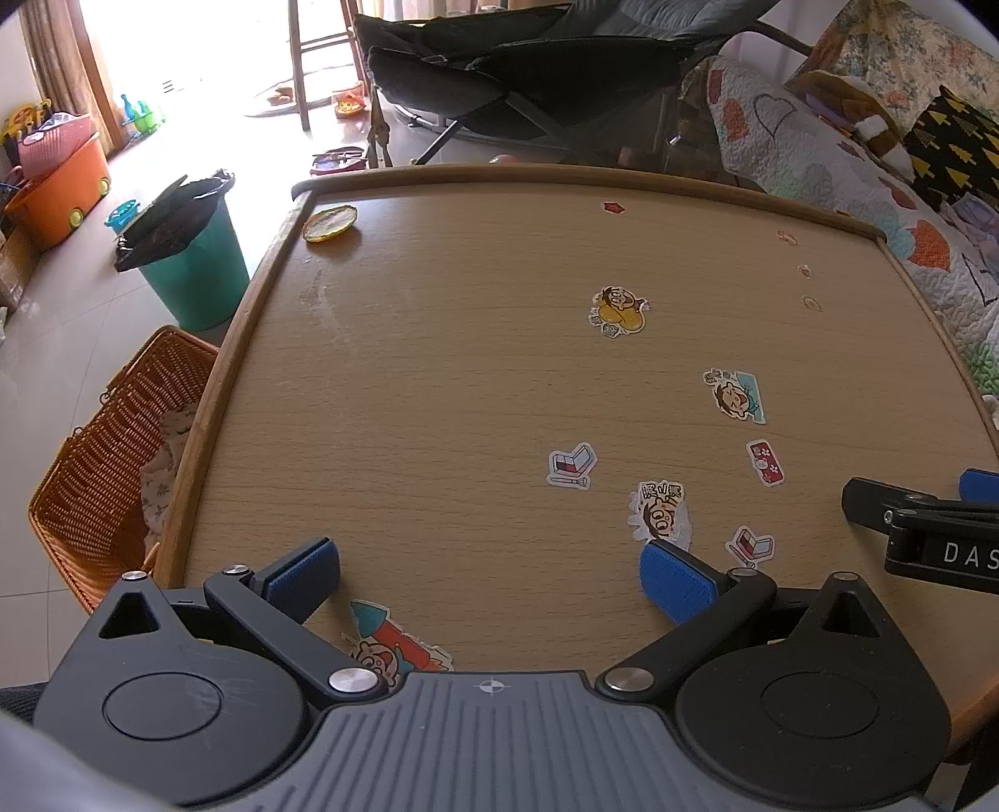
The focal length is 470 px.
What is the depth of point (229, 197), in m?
1.172
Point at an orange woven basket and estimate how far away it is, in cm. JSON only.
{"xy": [93, 474], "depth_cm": 53.7}
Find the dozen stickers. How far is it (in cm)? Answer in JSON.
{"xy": [618, 312], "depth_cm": 21.3}
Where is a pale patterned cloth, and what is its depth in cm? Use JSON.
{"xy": [163, 463], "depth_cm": 65.2}
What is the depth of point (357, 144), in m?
1.288
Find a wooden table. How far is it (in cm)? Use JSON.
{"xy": [438, 376], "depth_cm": 19.3}
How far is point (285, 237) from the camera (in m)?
0.244
